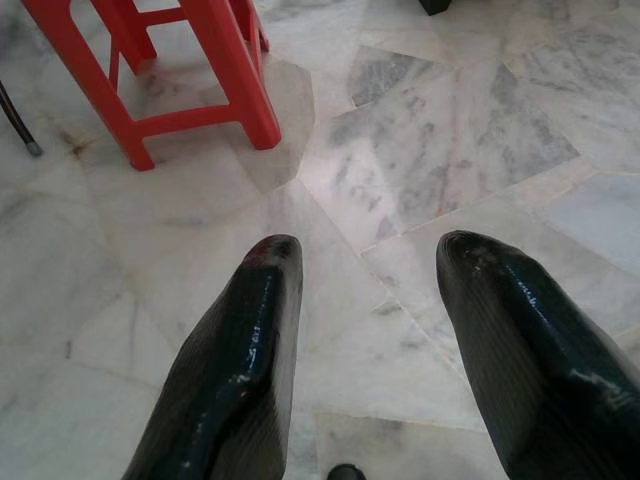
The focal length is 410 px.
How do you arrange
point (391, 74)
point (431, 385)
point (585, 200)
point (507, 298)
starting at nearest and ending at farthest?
1. point (507, 298)
2. point (431, 385)
3. point (585, 200)
4. point (391, 74)

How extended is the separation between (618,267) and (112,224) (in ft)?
3.372

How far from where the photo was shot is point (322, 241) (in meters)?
0.822

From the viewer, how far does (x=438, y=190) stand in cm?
83.9

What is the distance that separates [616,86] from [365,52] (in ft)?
1.870

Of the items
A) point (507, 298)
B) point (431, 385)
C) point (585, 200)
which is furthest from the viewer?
point (585, 200)

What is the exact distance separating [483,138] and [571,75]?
0.271 m

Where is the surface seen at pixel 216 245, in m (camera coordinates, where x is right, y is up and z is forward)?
(-0.210, -0.024, 0.844)

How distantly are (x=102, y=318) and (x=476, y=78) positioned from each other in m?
0.969

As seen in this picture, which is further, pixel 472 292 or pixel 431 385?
pixel 431 385

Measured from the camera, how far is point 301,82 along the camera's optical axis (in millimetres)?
978

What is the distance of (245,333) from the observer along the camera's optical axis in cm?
6.0

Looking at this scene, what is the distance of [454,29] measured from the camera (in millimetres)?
991

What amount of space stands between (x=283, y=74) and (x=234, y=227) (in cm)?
41.3

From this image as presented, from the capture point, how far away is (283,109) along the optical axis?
95.3 cm

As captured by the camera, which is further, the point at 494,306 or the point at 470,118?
the point at 470,118

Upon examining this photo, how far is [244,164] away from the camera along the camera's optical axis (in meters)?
0.906

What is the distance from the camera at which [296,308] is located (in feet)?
0.275

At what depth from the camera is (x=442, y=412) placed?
0.677 meters

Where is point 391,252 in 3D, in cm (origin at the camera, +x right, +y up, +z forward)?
(14.5, -3.7, 79.7)

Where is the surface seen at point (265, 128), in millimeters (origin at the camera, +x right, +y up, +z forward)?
(-110, 224, 861)

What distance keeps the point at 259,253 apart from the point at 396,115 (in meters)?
0.900

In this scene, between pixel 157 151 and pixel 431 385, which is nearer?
pixel 431 385
